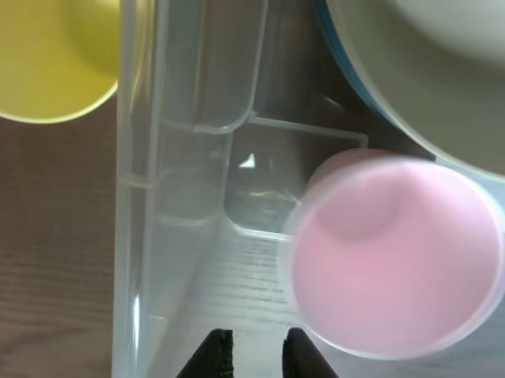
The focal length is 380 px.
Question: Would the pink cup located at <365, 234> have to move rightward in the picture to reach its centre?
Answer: no

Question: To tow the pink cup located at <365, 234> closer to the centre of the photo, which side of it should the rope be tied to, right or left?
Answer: left

